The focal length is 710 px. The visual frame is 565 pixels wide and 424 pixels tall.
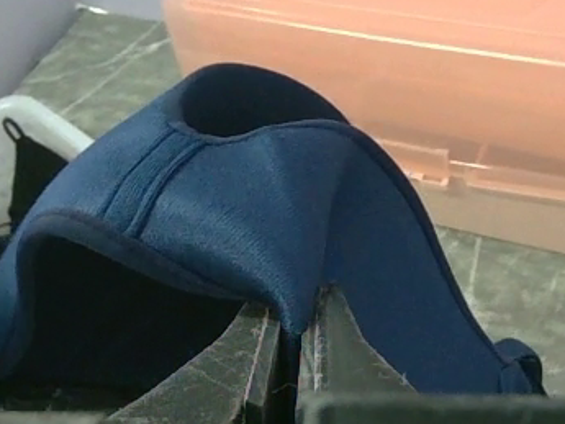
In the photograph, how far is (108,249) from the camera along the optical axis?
0.432 ft

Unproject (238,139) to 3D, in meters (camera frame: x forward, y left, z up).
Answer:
(0.139, 0.008, 0.014)

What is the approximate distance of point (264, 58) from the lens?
0.522 metres

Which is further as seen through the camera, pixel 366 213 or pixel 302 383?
pixel 366 213

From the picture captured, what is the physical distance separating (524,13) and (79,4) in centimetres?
67.3

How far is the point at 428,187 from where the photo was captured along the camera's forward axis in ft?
1.731

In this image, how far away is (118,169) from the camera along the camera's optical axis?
0.448ft

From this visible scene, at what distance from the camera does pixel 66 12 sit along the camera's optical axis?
3.076 ft

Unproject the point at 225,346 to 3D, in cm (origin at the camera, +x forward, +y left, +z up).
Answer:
(10.5, 0.8, -2.0)

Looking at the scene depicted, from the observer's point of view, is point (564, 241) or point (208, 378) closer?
point (208, 378)

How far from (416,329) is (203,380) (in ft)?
0.289

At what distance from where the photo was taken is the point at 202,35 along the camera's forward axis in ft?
1.767

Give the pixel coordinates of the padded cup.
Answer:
(279, 198)

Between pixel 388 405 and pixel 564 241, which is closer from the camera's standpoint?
pixel 388 405

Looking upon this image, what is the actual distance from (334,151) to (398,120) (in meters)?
0.372

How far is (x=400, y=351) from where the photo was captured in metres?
0.163

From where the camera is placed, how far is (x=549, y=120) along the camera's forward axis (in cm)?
44.7

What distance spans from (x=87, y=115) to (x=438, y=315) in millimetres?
688
